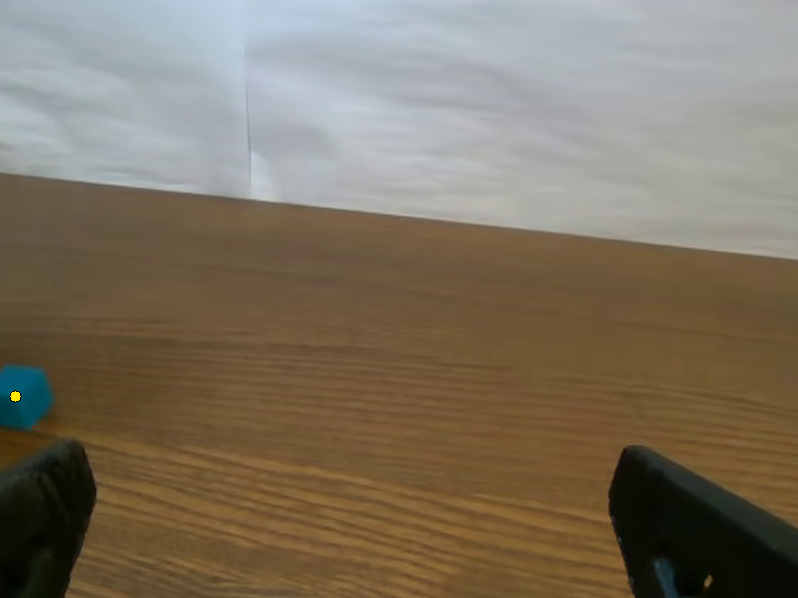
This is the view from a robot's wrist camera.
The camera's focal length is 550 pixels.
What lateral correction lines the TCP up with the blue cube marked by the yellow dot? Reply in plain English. Approximately 20.0 centimetres to the left.
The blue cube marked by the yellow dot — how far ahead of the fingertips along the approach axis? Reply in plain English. 17.9 centimetres from the fingertips.
